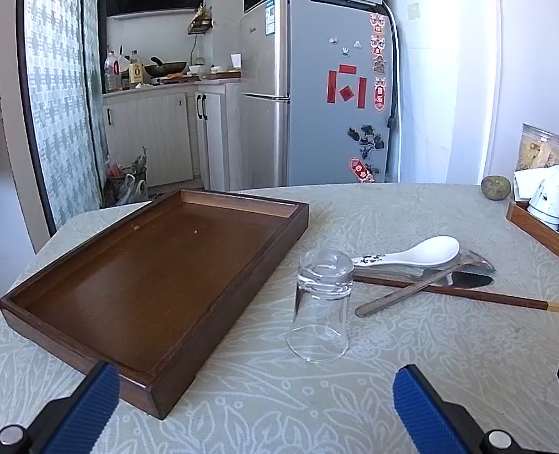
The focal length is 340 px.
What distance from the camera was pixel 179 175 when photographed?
2.205 m

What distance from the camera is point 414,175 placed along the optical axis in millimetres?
1045

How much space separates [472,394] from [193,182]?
2220mm

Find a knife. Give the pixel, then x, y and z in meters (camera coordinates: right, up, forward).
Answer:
(467,281), at (0.185, -0.048, 0.295)

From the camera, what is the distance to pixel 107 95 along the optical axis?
180.6 centimetres

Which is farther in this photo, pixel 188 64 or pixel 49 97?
pixel 188 64

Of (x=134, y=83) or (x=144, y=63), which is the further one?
(x=144, y=63)

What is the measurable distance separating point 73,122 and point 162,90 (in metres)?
0.852

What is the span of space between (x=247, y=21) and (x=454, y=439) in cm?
119.5

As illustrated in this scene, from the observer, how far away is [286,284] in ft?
0.949

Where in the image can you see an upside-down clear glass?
(321, 306)

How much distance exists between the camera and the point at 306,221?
0.382 meters

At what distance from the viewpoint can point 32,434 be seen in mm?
53

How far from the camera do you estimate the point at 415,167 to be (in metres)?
1.038

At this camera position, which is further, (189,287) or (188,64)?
(188,64)

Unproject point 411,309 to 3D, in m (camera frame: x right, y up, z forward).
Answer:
(0.109, -0.065, 0.259)

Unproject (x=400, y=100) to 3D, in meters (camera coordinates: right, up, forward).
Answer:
(0.397, 0.421, 1.016)

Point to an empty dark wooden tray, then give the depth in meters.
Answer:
(151,284), 0.270 meters

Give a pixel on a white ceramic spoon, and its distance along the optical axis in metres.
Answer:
(417,253), 0.322 metres

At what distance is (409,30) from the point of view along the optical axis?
903 mm

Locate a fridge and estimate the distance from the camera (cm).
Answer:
[323,90], 93.0 cm

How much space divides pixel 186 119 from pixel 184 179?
1.339 ft
